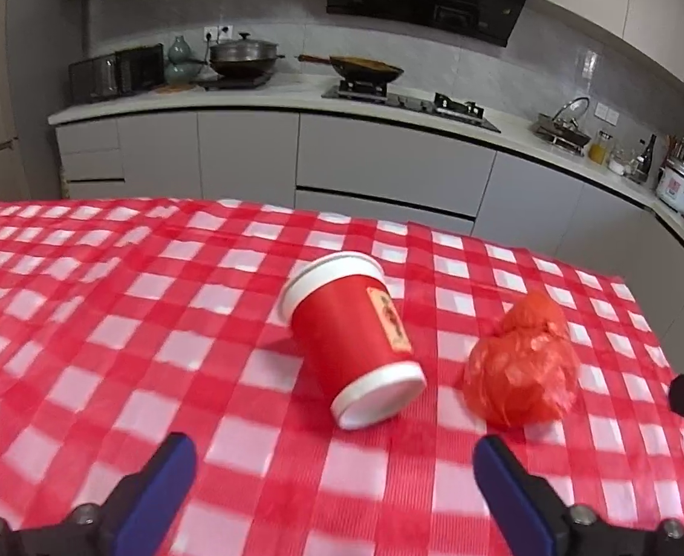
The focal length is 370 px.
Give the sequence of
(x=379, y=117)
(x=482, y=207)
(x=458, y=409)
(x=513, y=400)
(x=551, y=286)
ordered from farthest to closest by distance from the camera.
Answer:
1. (x=482, y=207)
2. (x=379, y=117)
3. (x=551, y=286)
4. (x=458, y=409)
5. (x=513, y=400)

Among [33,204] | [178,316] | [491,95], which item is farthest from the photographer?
[491,95]

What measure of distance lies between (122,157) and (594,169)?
219.4 centimetres

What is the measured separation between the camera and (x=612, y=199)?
1317 mm

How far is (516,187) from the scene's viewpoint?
1398 mm

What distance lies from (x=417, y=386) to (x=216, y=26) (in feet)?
6.938

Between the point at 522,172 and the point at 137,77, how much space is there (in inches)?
72.38

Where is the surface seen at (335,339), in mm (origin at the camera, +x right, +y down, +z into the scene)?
(-3, 32, 190)

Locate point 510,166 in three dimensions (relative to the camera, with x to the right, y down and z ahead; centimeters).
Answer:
(67.6, -47.0, 134.6)

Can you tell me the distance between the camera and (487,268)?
1.192ft

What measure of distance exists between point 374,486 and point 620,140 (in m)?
2.371

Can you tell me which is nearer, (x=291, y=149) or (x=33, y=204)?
(x=33, y=204)

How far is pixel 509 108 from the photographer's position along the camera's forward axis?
1.693 metres

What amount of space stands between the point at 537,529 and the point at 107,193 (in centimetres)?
208.2

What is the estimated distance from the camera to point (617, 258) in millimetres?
1478

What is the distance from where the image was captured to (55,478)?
0.140 meters

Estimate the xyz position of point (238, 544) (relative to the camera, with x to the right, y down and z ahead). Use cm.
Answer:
(-4.9, 12.4, 13.7)

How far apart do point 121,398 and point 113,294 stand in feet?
0.362

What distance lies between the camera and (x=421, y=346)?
10.29 inches

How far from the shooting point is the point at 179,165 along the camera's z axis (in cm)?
151.7

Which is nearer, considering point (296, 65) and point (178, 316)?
point (178, 316)

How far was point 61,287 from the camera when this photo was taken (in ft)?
0.876
